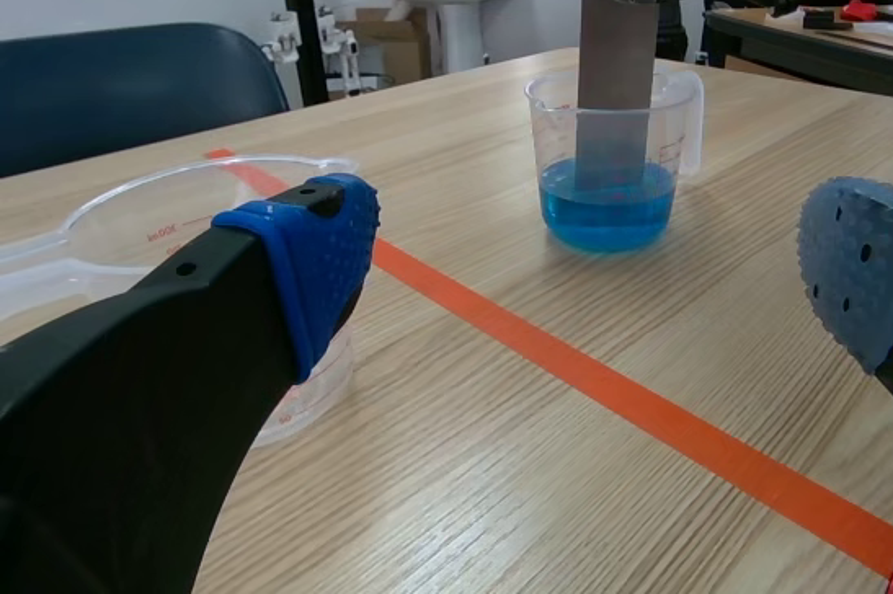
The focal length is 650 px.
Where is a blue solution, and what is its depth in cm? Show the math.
Pixel: (608, 219)
Opposite edges: (541, 203), (670, 210)
Apparent size = sqrt((670 - 541)^2 + (210 - 203)^2) = 129 px
True size ≈ 7.3 cm
Depth = focal length * true size / apparent size = 650 * 7.3 / 129 = 36.8 cm
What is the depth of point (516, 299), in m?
0.324
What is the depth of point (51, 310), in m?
0.317
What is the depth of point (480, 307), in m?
0.316
